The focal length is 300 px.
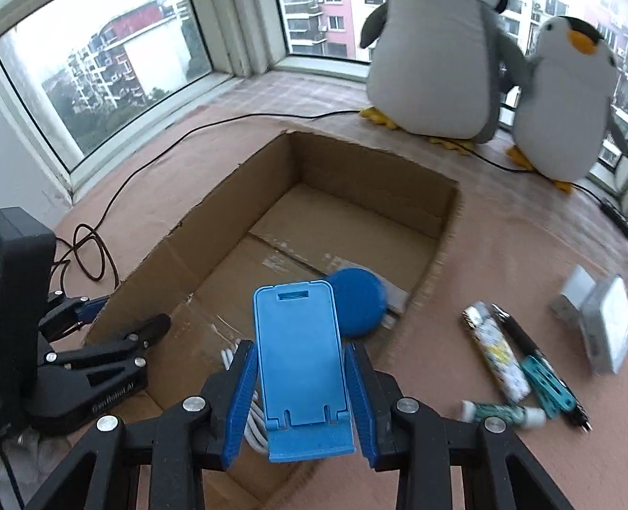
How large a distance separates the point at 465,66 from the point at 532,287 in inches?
9.11

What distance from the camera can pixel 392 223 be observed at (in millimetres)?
255

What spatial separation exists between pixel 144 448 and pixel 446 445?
0.257 ft

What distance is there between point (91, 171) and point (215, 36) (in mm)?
347

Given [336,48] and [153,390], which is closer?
[153,390]

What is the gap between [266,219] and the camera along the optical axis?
27.1 cm

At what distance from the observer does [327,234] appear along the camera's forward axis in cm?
25.5

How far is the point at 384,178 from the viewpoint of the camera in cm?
23.4

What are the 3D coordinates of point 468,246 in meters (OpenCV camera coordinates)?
(0.138, -0.009, 0.240)

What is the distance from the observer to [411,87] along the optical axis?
0.288 meters

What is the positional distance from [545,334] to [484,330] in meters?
0.069

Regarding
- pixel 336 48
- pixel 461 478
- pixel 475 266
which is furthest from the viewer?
pixel 336 48

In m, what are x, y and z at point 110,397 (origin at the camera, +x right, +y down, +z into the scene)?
(-0.112, 0.078, 0.122)

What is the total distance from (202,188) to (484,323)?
1.027 ft

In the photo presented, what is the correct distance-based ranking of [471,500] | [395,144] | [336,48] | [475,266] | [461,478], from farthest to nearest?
[336,48] > [395,144] > [475,266] > [461,478] > [471,500]

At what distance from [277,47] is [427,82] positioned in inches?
14.59

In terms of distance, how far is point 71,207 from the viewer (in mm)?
353

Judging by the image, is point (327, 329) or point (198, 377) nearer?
point (327, 329)

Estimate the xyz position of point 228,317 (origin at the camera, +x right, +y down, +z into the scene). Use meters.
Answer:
(-0.066, 0.048, 0.222)

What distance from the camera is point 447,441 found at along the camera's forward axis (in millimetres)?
61

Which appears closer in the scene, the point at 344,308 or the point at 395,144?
the point at 344,308

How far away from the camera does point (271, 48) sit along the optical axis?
1.590 ft

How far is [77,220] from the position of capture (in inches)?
13.11
